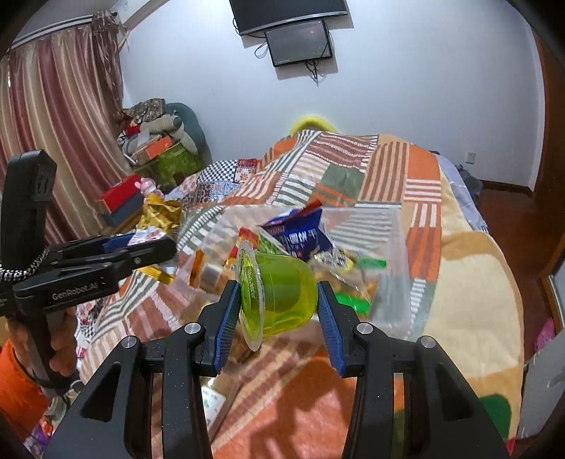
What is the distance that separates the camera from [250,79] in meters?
1.249

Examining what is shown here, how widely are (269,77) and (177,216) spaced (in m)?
1.488

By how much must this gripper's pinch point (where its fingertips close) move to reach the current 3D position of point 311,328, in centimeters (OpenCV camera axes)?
(3.2, 5.0, 5.7)

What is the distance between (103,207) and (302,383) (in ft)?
3.939

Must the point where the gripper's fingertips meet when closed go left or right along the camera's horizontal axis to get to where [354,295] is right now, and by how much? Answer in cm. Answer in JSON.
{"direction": "right", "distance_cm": 5.8}

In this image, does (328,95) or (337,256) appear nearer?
(337,256)

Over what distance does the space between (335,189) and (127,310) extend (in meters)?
0.561

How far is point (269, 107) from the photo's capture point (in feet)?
4.490

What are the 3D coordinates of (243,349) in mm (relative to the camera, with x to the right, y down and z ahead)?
(-34, 120, 205)

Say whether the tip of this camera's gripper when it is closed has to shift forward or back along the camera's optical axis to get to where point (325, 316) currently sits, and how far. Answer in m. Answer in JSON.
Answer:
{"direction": "back", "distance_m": 0.037}

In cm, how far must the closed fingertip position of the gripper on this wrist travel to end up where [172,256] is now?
9.5

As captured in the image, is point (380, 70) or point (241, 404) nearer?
point (241, 404)

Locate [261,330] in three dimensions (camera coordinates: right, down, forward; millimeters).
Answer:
(-7, 45, 95)

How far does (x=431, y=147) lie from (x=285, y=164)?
131.0 cm

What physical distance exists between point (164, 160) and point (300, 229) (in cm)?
150.0

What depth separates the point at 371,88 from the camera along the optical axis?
1077mm

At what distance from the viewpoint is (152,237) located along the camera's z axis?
16.3cm

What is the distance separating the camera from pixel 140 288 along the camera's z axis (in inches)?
14.60

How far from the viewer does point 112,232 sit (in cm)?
92.3

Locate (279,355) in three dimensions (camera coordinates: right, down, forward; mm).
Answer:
(4, 131, 211)

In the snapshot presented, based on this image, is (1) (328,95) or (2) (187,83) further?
(2) (187,83)

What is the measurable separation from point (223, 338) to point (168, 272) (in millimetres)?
112

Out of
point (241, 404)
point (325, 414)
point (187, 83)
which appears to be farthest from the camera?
point (187, 83)

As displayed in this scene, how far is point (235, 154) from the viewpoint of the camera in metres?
1.700

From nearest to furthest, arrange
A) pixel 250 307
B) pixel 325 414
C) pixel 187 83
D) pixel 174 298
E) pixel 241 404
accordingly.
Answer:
1. pixel 250 307
2. pixel 325 414
3. pixel 241 404
4. pixel 174 298
5. pixel 187 83

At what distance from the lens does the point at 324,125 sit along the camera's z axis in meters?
1.334

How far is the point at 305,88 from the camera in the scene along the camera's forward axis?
121.0 centimetres
